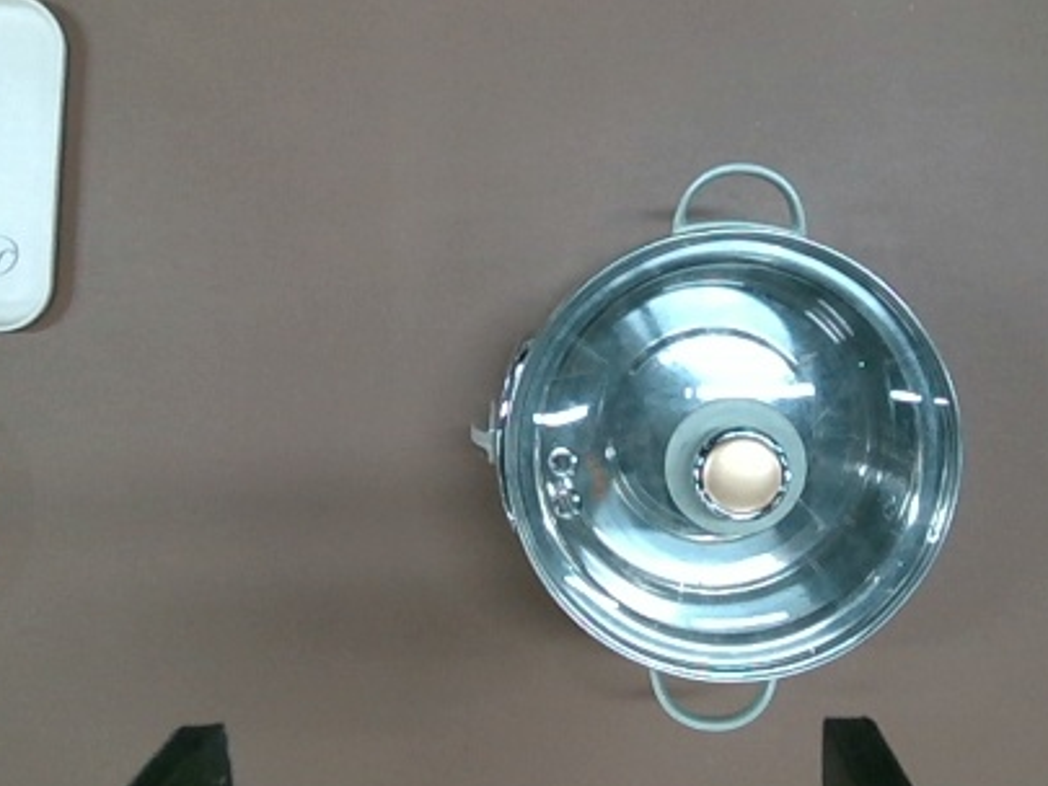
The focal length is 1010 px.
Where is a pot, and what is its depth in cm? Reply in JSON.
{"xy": [723, 435], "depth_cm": 48.5}
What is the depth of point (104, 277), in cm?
66.5
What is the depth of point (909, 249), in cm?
65.5
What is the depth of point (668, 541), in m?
0.602
